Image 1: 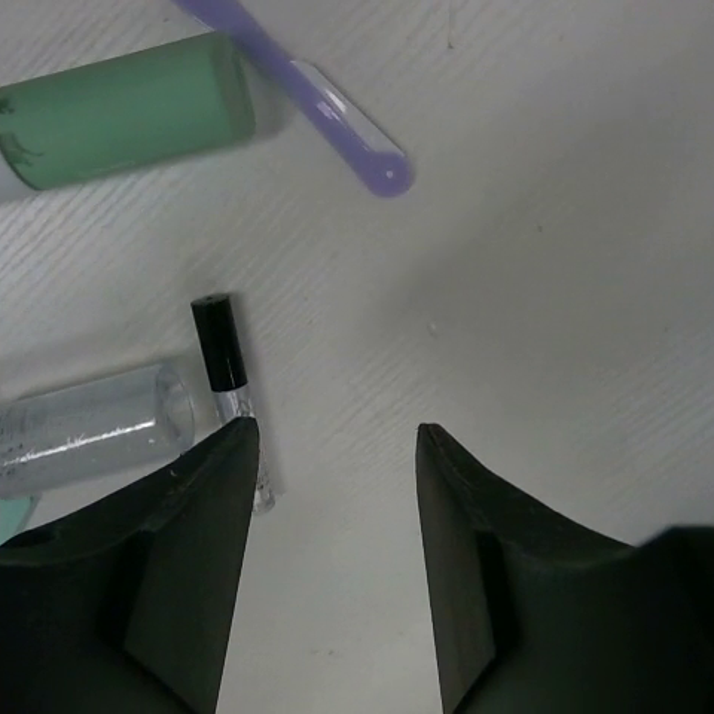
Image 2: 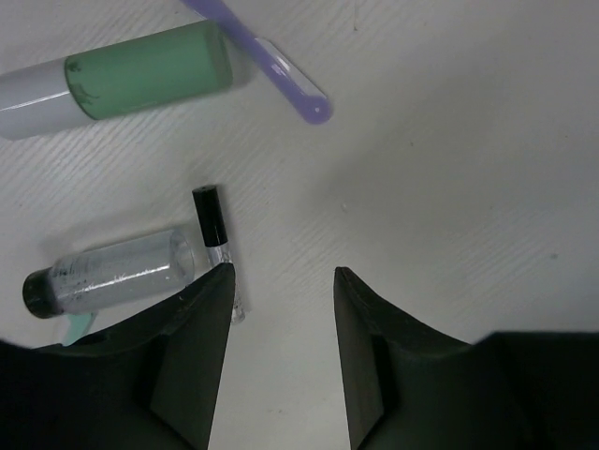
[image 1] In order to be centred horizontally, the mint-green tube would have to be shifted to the right.
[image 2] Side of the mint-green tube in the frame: left.
